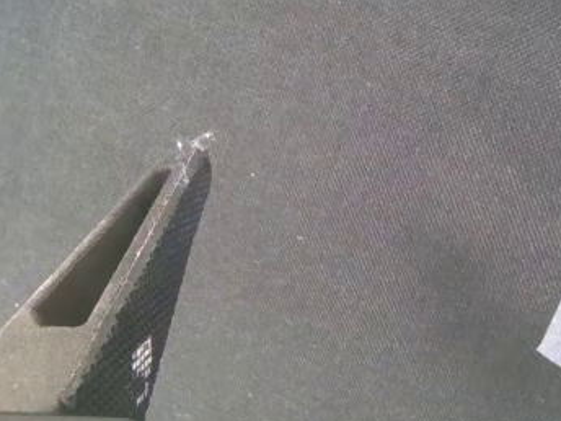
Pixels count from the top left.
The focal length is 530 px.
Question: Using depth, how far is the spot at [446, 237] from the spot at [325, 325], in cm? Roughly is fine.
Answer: They're about 7 centimeters apart.

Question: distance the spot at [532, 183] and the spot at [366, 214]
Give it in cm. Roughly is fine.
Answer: They're about 7 centimeters apart.

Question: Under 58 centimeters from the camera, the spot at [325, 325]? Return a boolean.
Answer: true

